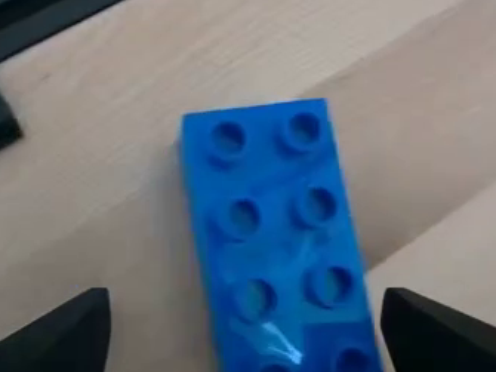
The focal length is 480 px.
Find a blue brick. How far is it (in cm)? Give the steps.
Pixel: (283, 258)
Edge pixels: (201, 273), (357, 243)
Size in pixels = √((357 - 201)² + (273 - 243)²) = 159 px
Real size ≈ 3.1 cm
Depth = focal length × real size / size in pixels = 480 × 3.1 / 159 = 9.4 cm
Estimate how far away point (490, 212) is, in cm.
12.2
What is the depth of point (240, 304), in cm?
8.6
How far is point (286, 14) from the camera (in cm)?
12.3
